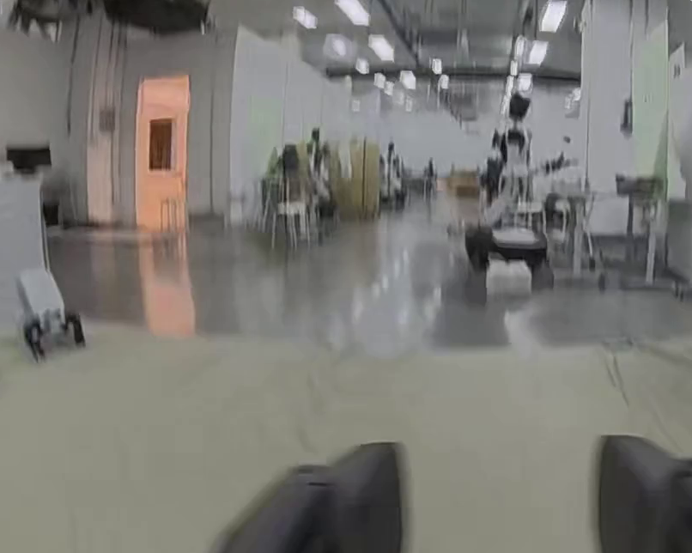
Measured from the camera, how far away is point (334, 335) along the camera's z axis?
2.759 m

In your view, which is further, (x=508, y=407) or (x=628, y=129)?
(x=628, y=129)

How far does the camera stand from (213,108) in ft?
22.973

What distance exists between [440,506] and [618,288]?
10.984ft

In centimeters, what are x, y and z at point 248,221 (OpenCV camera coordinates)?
(-143.4, -75.7, 709.3)

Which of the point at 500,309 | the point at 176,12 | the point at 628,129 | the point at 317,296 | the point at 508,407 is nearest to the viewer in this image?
the point at 508,407

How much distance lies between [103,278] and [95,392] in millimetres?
3900

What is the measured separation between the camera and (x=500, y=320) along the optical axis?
9.106ft

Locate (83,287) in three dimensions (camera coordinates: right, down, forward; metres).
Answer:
(-2.342, 0.132, 4.035)

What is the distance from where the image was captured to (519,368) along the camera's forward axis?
90.7 centimetres

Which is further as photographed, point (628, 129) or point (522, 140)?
point (628, 129)

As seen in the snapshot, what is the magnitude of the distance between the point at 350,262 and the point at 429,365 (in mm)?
3722

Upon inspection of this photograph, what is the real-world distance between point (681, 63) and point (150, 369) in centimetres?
426.2

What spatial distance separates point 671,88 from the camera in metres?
2.958

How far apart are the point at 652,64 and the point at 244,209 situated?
5.570 metres

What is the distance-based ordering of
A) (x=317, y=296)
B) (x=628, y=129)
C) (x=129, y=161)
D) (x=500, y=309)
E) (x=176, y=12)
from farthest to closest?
(x=129, y=161), (x=176, y=12), (x=628, y=129), (x=317, y=296), (x=500, y=309)

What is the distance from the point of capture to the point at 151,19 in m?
6.504

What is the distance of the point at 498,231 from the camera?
3.943 m

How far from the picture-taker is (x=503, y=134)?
12.582 ft

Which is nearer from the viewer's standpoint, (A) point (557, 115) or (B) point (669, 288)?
(B) point (669, 288)

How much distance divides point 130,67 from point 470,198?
19.255 feet

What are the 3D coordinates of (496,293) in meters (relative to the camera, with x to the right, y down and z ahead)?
(1.070, 0.128, 3.381)

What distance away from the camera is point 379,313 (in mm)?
3111
